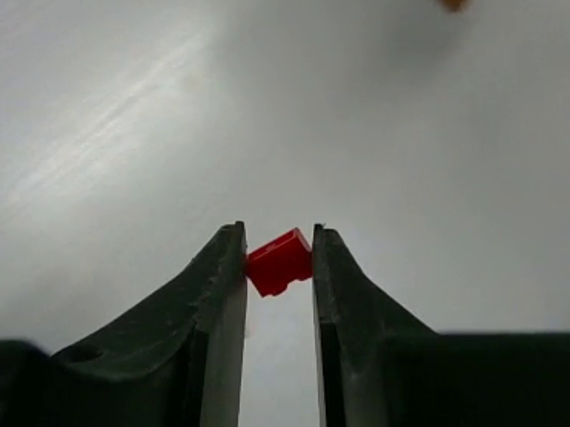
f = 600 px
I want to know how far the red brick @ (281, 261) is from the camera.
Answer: 152 millimeters.
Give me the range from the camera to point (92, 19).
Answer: 285 millimeters.
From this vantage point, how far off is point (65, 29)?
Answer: 278 millimeters.
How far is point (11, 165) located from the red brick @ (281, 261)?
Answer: 167 millimeters.
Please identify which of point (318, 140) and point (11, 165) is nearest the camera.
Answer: Point (11, 165).
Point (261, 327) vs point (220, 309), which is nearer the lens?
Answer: Point (220, 309).
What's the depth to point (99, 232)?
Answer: 281 millimeters.
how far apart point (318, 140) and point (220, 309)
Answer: 252 millimeters.
